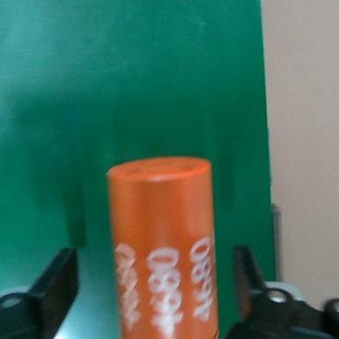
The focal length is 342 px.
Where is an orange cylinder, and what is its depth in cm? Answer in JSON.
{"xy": [159, 246], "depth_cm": 12.5}
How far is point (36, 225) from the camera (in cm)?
16.1
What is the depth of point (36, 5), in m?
0.15
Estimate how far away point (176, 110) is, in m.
0.17
